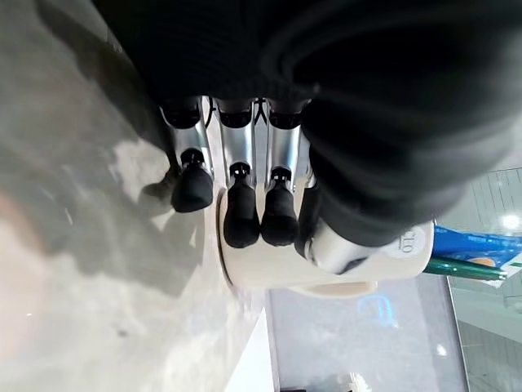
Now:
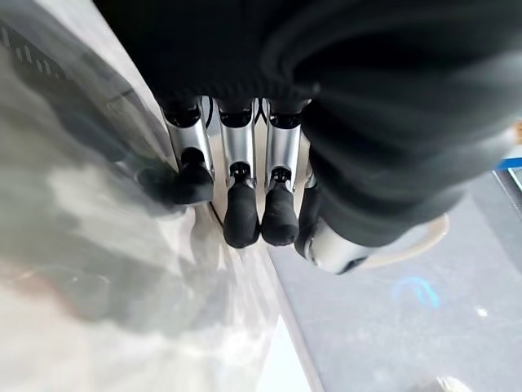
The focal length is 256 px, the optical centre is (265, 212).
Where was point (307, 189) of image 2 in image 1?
on the gripper
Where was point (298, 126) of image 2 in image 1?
on the gripper
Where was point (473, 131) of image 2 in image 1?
on the gripper
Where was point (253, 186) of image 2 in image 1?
on the gripper
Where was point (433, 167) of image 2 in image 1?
on the gripper
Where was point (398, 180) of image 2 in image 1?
on the gripper
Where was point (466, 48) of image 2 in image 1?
on the gripper
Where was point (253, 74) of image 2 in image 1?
on the gripper
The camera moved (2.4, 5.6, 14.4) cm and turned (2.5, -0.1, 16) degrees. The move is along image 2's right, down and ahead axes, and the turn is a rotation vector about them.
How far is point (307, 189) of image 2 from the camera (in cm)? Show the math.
Match in image 1: it moves with the camera, so can't triangulate
Depth by eye ≈ 12.0 cm
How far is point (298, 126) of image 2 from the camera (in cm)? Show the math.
Match in image 1: it moves with the camera, so can't triangulate
Depth by eye ≈ 12.4 cm
